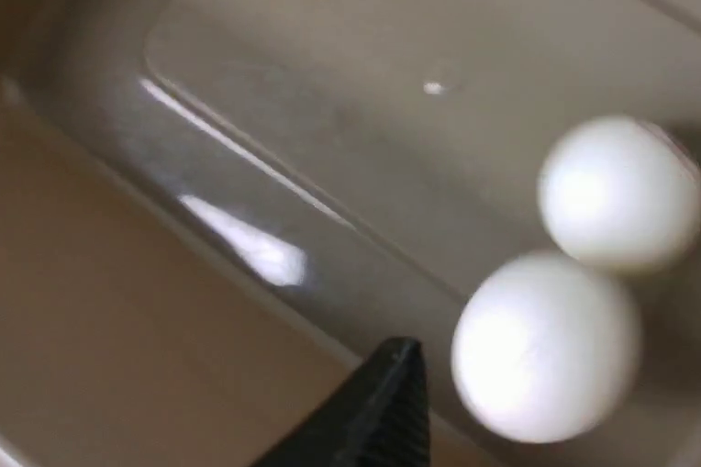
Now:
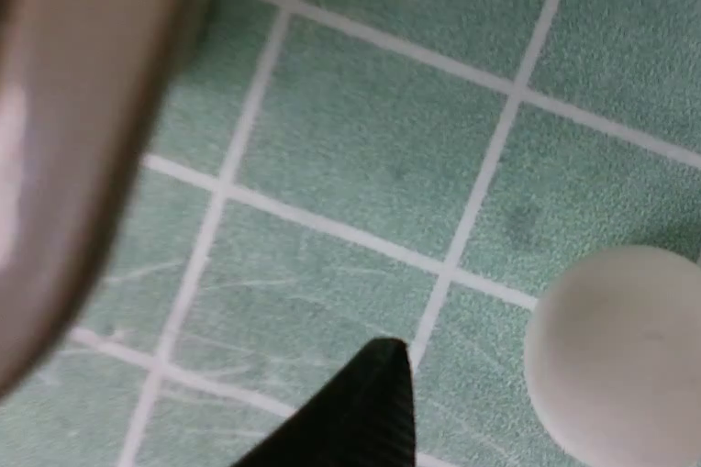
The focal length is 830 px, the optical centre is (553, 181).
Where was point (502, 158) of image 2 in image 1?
out of view
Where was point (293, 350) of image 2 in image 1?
out of view
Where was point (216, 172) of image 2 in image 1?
out of view
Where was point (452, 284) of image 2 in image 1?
out of view
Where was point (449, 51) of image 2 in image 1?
out of view
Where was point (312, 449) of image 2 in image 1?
on the gripper
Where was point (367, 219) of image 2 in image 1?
out of view
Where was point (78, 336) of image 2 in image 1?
out of view
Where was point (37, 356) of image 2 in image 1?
out of view
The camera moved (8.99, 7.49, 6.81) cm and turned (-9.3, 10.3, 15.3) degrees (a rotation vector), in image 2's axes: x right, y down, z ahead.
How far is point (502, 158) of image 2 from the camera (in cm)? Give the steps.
In image 1: out of view, so can't triangulate
Depth ~ 16.4 cm
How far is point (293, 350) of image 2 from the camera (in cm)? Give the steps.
In image 1: out of view, so can't triangulate
Depth ~ 16.9 cm
